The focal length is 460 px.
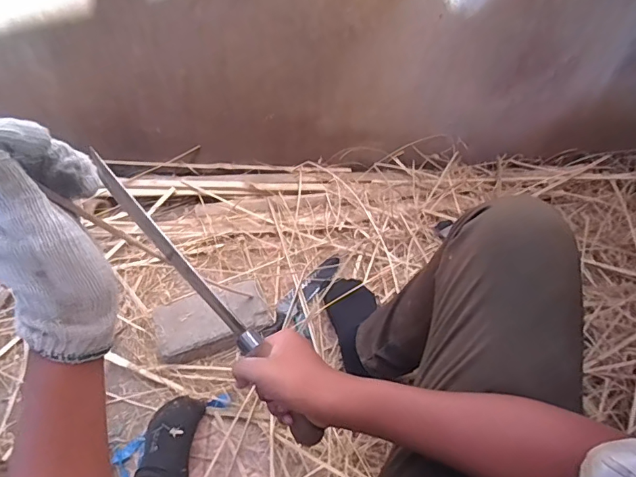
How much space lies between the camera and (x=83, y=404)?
0.303m

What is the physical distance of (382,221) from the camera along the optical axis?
100.8 centimetres

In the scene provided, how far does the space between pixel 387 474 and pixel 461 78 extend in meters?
0.746

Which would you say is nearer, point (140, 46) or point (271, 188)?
point (140, 46)

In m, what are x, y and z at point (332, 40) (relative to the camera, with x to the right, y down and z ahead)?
(0.025, -0.365, 0.848)

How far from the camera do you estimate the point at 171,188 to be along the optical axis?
1019 millimetres

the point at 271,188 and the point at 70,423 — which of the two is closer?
the point at 70,423

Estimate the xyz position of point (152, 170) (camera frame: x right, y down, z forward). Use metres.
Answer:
(-0.392, -0.161, 1.073)

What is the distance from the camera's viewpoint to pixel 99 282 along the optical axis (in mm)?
295

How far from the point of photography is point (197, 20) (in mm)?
805

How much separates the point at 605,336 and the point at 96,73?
1.070 m

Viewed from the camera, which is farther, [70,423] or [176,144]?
[176,144]

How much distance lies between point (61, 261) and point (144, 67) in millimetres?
717

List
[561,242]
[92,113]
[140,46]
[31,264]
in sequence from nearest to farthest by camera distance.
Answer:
1. [31,264]
2. [561,242]
3. [140,46]
4. [92,113]

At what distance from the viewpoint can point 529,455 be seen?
1.210 ft

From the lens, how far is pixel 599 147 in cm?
115.1

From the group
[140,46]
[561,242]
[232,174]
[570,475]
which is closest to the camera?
[570,475]

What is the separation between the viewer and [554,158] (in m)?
1.088

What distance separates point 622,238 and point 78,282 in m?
1.017

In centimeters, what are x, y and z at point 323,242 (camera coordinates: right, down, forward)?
(1.1, 0.9, 100.5)

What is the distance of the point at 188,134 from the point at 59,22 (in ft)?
1.012

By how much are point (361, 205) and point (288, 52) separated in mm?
347

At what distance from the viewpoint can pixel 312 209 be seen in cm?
103.2
